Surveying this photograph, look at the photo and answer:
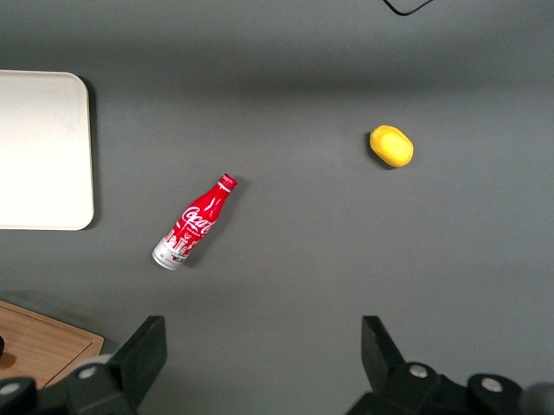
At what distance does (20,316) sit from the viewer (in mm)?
591

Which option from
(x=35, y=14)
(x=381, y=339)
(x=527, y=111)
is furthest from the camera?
(x=527, y=111)

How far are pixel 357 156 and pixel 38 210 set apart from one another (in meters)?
0.571

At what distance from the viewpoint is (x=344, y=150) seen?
59.0 cm

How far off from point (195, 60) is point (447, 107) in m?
0.447

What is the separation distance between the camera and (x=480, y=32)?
0.575 metres

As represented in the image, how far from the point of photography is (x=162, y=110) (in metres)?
0.569

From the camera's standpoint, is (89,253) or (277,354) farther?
(277,354)

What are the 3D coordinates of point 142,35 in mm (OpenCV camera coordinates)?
(-232, -289, 553)

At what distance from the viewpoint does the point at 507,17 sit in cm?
57.4

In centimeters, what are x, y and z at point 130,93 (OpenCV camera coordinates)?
(-25.6, -19.5, 56.4)

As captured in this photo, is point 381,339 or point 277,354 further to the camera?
point 277,354

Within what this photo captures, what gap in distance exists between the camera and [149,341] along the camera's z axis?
0.416ft

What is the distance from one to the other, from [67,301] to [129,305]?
0.370 ft

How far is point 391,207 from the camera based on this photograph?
60.7 cm

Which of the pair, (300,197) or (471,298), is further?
(471,298)

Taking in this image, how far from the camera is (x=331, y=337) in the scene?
633mm

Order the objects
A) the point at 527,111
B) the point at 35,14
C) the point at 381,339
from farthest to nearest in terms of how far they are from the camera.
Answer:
the point at 527,111
the point at 35,14
the point at 381,339

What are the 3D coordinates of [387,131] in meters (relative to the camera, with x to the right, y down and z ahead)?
(0.176, -0.126, 0.550)

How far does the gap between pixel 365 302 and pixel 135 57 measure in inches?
23.46

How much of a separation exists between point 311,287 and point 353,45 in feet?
1.429

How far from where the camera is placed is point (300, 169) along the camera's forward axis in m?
0.591

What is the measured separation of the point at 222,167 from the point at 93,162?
8.79 inches
